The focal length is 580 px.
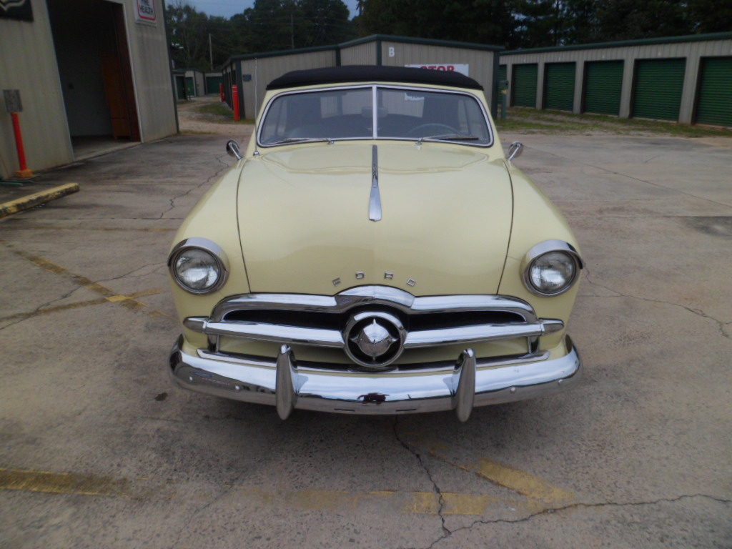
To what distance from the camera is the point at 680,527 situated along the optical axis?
7.27 ft

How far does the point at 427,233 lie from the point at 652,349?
2081 mm

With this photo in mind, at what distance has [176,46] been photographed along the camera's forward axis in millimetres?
70500

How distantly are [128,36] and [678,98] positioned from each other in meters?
17.2

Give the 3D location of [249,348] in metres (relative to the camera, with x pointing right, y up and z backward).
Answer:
(-0.50, -0.32, -2.51)

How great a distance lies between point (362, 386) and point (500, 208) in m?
1.03

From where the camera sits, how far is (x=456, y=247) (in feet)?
7.95

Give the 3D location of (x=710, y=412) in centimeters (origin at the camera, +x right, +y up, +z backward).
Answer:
(176, -70, -297)

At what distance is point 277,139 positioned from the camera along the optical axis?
393 centimetres

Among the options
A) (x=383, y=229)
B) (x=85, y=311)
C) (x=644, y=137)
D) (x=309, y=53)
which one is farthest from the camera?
(x=309, y=53)

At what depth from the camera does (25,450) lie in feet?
8.71

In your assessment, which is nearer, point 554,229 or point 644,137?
point 554,229

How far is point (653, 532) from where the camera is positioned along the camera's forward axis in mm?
2199

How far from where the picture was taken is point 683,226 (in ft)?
21.5

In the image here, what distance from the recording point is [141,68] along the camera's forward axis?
45.4ft

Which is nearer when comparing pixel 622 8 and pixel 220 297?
pixel 220 297

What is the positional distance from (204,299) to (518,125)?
19.2 m

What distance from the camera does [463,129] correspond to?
13.0ft

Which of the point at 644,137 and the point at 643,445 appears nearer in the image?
the point at 643,445

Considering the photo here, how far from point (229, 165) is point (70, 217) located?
4.15m

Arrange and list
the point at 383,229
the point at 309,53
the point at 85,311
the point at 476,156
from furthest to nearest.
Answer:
the point at 309,53, the point at 85,311, the point at 476,156, the point at 383,229

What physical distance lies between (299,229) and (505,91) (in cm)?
2026

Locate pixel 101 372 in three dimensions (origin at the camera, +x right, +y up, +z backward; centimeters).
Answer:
(-153, -57, -337)
